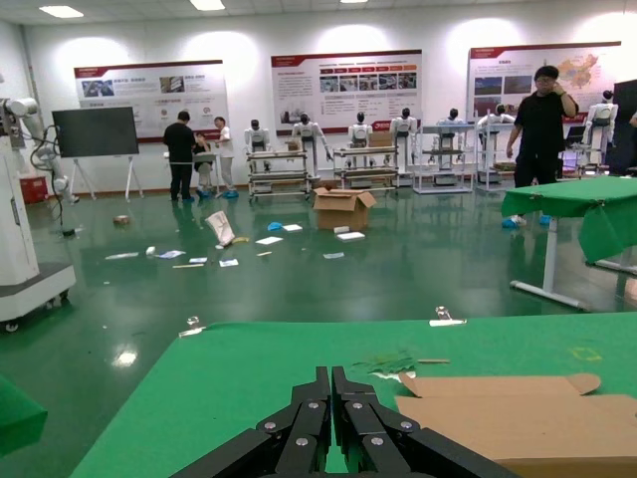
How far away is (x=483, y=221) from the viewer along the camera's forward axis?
4.087m

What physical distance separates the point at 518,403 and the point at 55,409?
5.774 feet

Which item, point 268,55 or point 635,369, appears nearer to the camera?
point 635,369

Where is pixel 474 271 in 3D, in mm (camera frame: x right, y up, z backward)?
(1156, -250, -2842)

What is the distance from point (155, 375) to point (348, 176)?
16.535 ft

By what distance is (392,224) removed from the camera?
412.6 cm

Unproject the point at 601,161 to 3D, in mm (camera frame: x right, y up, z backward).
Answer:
(3625, 954, -4896)

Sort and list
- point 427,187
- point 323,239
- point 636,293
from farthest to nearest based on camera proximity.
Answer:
point 427,187, point 323,239, point 636,293

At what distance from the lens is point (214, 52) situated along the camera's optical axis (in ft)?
19.687

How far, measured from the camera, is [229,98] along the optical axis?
20.243 ft

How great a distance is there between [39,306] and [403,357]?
8.378 ft

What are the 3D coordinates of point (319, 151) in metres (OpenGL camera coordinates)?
(0.062, 1.265, -5.813)

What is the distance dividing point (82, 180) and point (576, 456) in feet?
23.209

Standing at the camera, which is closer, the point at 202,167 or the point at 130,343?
the point at 130,343

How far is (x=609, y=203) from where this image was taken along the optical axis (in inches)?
70.60

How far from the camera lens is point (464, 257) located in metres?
3.113

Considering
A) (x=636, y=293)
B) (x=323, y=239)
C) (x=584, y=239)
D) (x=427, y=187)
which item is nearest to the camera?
(x=584, y=239)

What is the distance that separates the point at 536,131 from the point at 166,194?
16.703ft

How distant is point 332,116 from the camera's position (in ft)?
20.566

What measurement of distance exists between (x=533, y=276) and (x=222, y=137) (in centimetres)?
465.3

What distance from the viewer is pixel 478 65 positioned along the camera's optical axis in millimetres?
5900

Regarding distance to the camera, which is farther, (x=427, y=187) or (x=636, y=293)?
(x=427, y=187)

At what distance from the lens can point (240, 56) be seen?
6032mm
